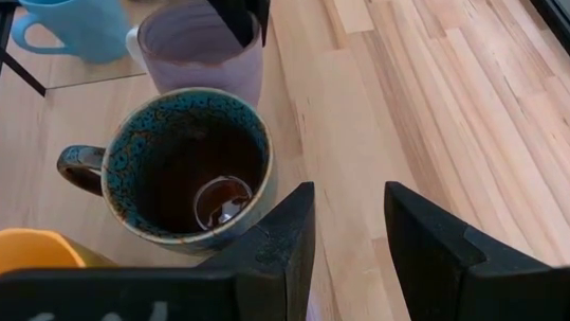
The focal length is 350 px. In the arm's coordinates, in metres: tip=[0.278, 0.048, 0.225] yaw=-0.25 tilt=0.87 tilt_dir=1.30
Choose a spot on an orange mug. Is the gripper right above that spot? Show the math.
Orange mug: pixel (19, 248)
Going straight down, the gripper lands at: (325, 282)
Error right in the image ≈ -0.179 m
Error up in the image ≈ 0.001 m
Image right, in the arm's axes = (cos(yaw), sin(yaw)) = (cos(-0.25), sin(-0.25)) = (0.969, -0.247)
Image up, in the arm's axes = (-sin(yaw), cos(yaw)) = (0.247, 0.969)
Move = error right * image right + error up * image up = -0.179 * (0.969, -0.247) + 0.001 * (0.247, 0.969) = (-0.173, 0.045) m
New position = tip + move = (0.278, 0.048) + (-0.173, 0.045) = (0.105, 0.093) m
Distance to move = sqrt((-0.173)^2 + 0.045^2) = 0.179 m
Lined up (within 0.02 m)? 0.179 >= 0.02, so no
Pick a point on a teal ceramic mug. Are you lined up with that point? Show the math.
Teal ceramic mug: pixel (186, 180)
Going straight down, the gripper lands at: (325, 282)
Error right in the image ≈ -0.114 m
Error up in the image ≈ 0.065 m
Image right, in the arm's axes = (cos(yaw), sin(yaw)) = (cos(-0.25), sin(-0.25)) = (0.969, -0.247)
Image up, in the arm's axes = (-sin(yaw), cos(yaw)) = (0.247, 0.969)
Move = error right * image right + error up * image up = -0.114 * (0.969, -0.247) + 0.065 * (0.247, 0.969) = (-0.094, 0.091) m
New position = tip + move = (0.278, 0.048) + (-0.094, 0.091) = (0.184, 0.139) m
Distance to move = sqrt((-0.094)^2 + 0.091^2) = 0.131 m
Lined up (within 0.02 m)? 0.131 >= 0.02, so no
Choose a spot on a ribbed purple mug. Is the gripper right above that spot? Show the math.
Ribbed purple mug: pixel (183, 45)
Going straight down, the gripper lands at: (325, 282)
Error right in the image ≈ -0.118 m
Error up in the image ≈ 0.160 m
Image right, in the arm's axes = (cos(yaw), sin(yaw)) = (cos(-0.25), sin(-0.25)) = (0.969, -0.247)
Image up, in the arm's axes = (-sin(yaw), cos(yaw)) = (0.247, 0.969)
Move = error right * image right + error up * image up = -0.118 * (0.969, -0.247) + 0.160 * (0.247, 0.969) = (-0.075, 0.184) m
New position = tip + move = (0.278, 0.048) + (-0.075, 0.184) = (0.203, 0.232) m
Distance to move = sqrt((-0.075)^2 + 0.184^2) = 0.199 m
Lined up (within 0.02 m)? 0.199 >= 0.02, so no
